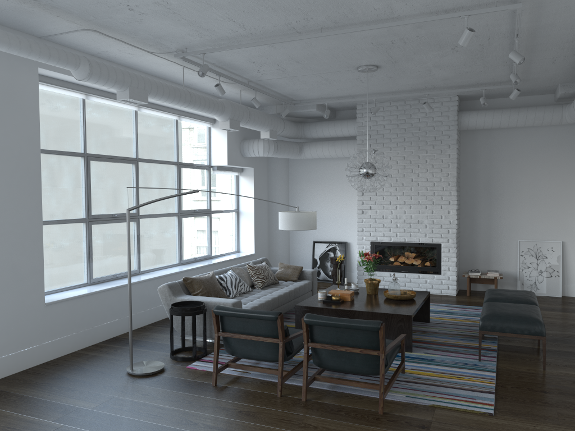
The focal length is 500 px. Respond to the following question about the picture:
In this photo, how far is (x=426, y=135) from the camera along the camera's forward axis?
26.7 feet

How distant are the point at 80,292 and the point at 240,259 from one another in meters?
3.48

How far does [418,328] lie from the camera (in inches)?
239

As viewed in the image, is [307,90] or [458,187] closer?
[307,90]

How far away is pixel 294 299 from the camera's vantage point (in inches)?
264

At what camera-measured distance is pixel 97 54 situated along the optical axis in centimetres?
548

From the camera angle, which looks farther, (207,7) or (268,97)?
(268,97)

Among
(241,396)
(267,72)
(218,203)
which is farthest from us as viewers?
(218,203)

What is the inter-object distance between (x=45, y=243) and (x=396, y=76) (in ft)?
51.8

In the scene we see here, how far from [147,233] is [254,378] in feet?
66.0

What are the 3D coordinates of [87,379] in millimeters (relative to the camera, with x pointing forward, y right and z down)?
(4517, -1816, 1485)

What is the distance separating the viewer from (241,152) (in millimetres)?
8644

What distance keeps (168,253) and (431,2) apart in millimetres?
23015

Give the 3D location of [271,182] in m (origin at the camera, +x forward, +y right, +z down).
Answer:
(9.65, -0.31, -0.65)

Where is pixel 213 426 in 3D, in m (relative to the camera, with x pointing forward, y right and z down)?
(3.57, -0.53, 1.51)

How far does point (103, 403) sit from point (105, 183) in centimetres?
1935

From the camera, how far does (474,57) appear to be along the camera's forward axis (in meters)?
5.75

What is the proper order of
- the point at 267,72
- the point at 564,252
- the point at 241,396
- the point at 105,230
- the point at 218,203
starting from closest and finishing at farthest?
the point at 241,396, the point at 267,72, the point at 564,252, the point at 105,230, the point at 218,203

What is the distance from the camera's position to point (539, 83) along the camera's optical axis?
7172 millimetres

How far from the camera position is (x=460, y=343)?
5.45 m

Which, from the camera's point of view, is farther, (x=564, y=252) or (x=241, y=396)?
(x=564, y=252)

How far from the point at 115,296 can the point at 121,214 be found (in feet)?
3.65

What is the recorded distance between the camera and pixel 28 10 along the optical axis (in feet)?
13.8
